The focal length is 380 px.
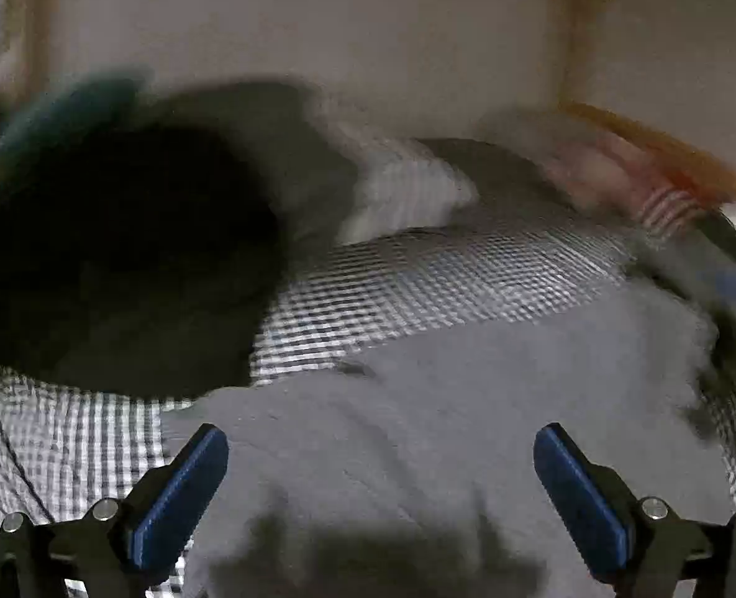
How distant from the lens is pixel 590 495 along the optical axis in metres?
0.071

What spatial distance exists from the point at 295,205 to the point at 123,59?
2.843ft

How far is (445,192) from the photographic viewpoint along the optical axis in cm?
62.6

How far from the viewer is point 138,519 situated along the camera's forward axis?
0.205 ft

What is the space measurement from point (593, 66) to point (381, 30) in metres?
0.832

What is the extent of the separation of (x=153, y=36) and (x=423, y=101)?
35.95 inches

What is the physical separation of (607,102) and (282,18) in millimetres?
1177

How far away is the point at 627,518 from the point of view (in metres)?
0.058

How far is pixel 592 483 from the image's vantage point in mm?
74

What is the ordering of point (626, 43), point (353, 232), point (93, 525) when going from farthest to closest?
point (626, 43)
point (353, 232)
point (93, 525)

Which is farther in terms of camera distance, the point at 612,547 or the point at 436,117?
the point at 436,117

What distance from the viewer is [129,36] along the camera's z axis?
0.750 m

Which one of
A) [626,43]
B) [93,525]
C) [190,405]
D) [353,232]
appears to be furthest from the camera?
[626,43]

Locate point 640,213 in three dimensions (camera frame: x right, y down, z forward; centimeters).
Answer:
(63.3, -21.0, 71.3)

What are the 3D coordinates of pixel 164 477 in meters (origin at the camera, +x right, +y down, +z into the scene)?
(-0.053, 0.045, 0.080)

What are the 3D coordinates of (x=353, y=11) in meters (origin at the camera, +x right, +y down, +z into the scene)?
(-0.052, -0.899, 0.944)

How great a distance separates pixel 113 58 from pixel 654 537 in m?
1.324

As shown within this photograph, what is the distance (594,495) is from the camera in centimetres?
7.0

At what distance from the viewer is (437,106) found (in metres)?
1.210

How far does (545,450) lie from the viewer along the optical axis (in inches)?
3.95

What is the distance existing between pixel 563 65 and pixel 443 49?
0.569 m

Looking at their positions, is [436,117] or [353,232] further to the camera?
[436,117]
